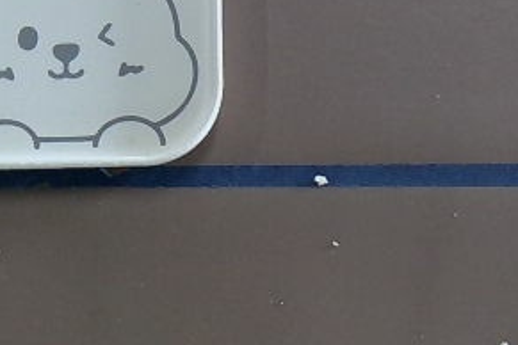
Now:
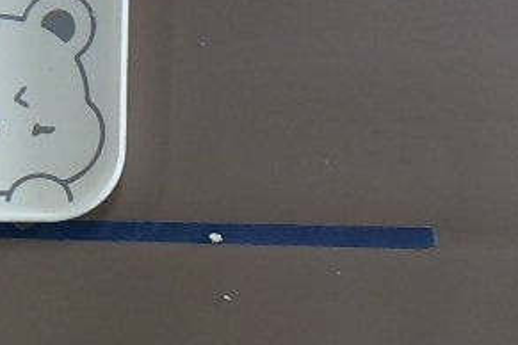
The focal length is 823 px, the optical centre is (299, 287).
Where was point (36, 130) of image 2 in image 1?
[123, 70]
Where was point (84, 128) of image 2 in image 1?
[175, 67]
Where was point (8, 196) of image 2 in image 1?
[94, 141]
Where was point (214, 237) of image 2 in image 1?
[319, 180]
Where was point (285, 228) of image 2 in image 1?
[397, 168]
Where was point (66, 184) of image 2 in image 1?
[158, 126]
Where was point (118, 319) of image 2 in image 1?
[218, 270]
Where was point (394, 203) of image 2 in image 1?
[514, 138]
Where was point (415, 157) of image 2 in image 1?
out of view
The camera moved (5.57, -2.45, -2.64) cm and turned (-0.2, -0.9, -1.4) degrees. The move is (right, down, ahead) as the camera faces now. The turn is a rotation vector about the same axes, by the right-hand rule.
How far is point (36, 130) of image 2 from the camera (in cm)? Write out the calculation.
In image 1: (123, 70)
Lens distortion: small
With the camera's turn undone = (123, 70) rotated by (0.2, 0.9, 1.4) degrees = (142, 64)
Disparity in x = 142 - 36 = 106 px
Pixels from centre = 142 - 299 = -157 px
Depth = (focal length · move right - pixels from centre · move ahead) / disparity = (823 · 5.57 - (-157) · (-2.64)) / 106 = (4584.11 - 414.48) / 106 = 4169.63 / 106 = 39.3 cm
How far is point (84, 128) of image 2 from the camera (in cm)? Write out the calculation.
In image 1: (175, 67)
Lens distortion: small
With the camera's turn undone = (175, 67) rotated by (0.2, 0.9, 1.4) degrees = (194, 62)
Disparity in x = 194 - 84 = 110 px
Pixels from centre = 194 - 299 = -105 px
Depth = (focal length · move right - pixels from centre · move ahead) / disparity = (823 · 5.57 - (-105) · (-2.64)) / 110 = (4584.11 - 277.2) / 110 = 4306.91 / 110 = 39.2 cm
